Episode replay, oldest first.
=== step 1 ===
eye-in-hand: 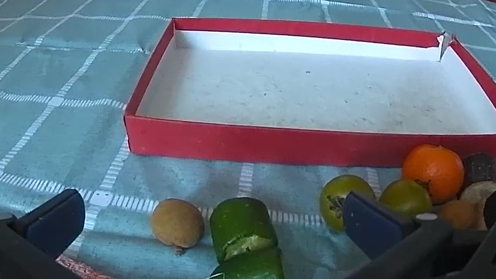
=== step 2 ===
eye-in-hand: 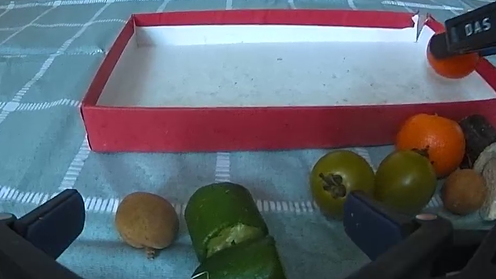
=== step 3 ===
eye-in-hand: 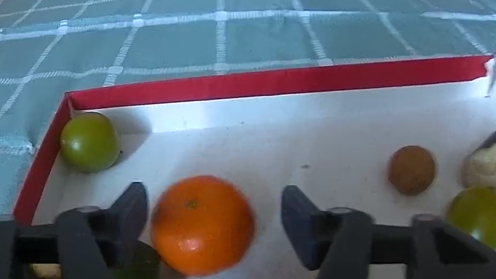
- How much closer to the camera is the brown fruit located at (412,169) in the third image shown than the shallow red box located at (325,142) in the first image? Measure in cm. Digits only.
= 6.9
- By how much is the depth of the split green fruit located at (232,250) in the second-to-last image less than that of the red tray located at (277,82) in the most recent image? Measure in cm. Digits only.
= 9.9
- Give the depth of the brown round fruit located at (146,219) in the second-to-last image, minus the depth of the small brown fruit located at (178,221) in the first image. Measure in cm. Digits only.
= -3.4
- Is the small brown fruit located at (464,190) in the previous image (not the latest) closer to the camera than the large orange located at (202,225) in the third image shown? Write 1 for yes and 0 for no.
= 0
